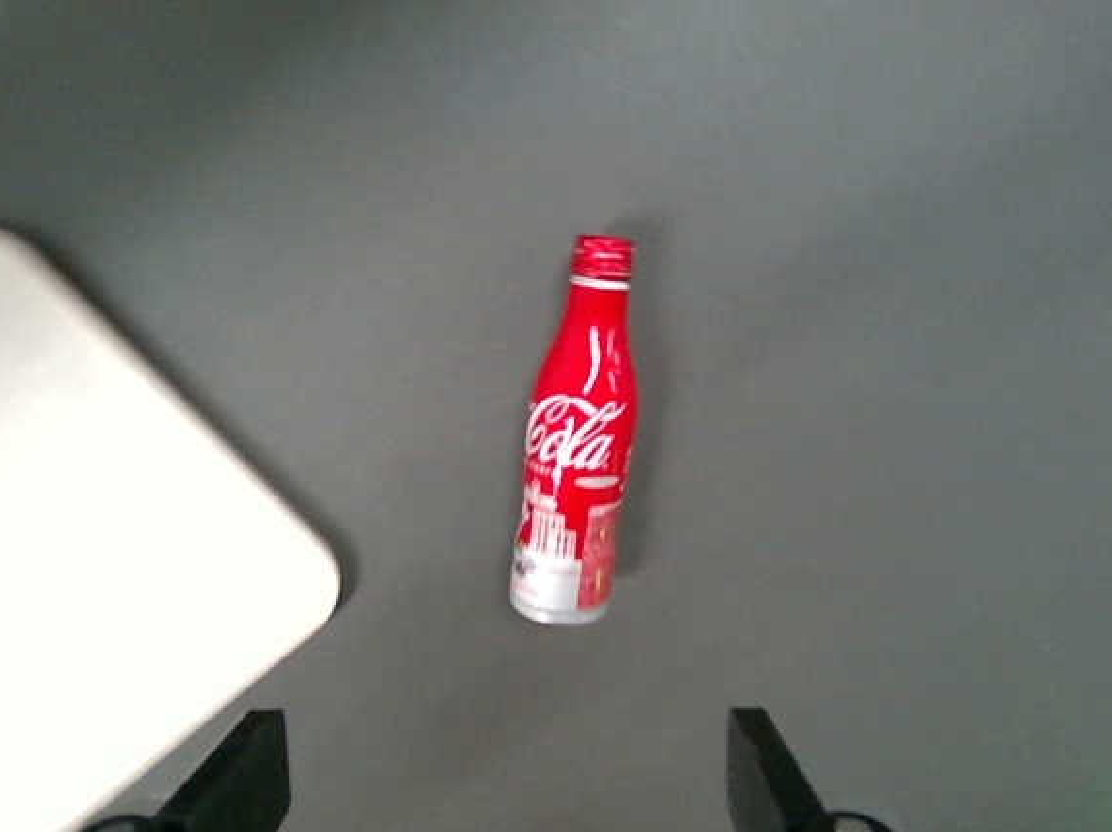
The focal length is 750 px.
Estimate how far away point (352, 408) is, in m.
0.397
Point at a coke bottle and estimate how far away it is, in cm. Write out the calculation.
Position in the image: (577, 447)
Endpoints: (550, 623), (610, 237)
Size in pixels = √((610 − 550)² + (623 − 237)²) = 391 px
Real size ≈ 19.2 cm
Distance from the camera = focal length × real size / size in pixels = 750 × 19.2 / 391 = 36.8 cm
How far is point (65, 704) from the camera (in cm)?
44.4
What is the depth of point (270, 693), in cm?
44.3
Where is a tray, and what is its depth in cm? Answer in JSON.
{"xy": [90, 565], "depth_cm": 41.9}
